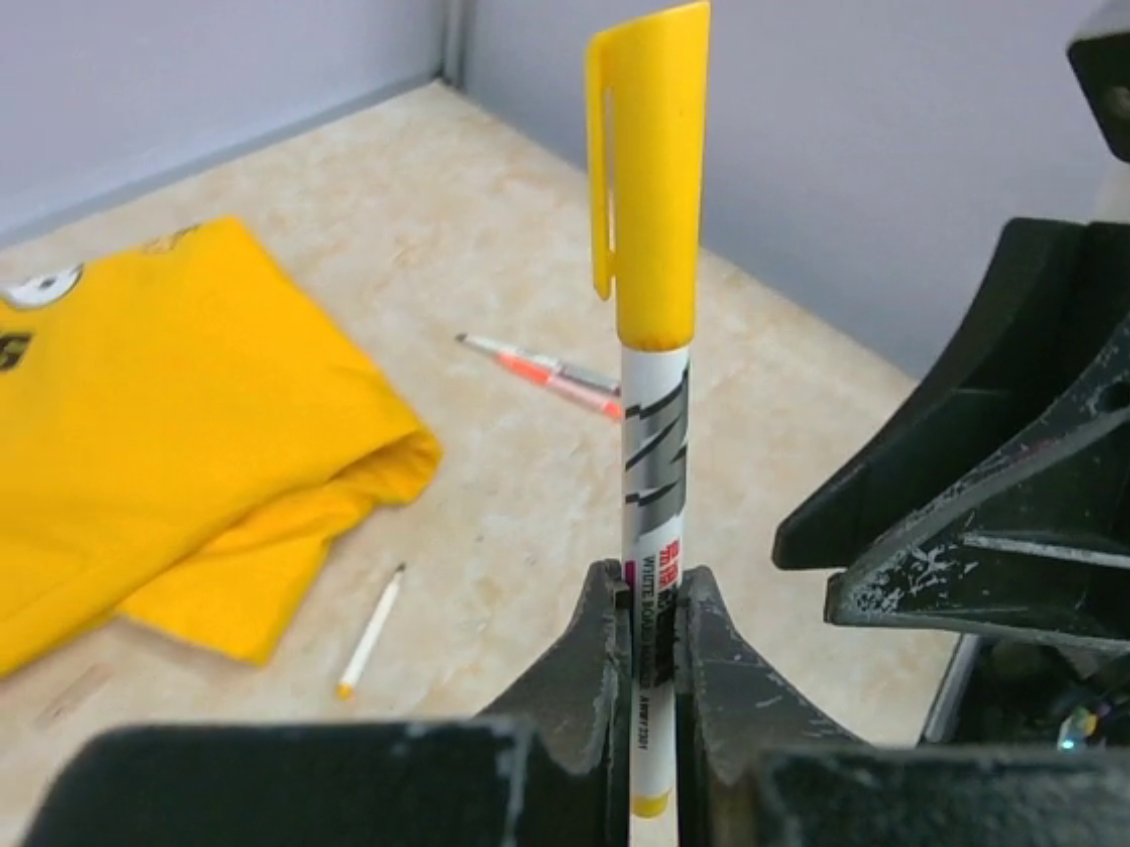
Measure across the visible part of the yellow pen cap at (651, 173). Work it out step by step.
True size: about 1.4 cm
Edge pixels: (589, 171), (700, 176)
Size in pixels = sqrt((700 - 589)^2 + (176 - 171)^2) = 111 px
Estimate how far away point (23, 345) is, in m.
0.444
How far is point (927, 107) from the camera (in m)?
0.642
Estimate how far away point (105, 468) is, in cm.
40.9
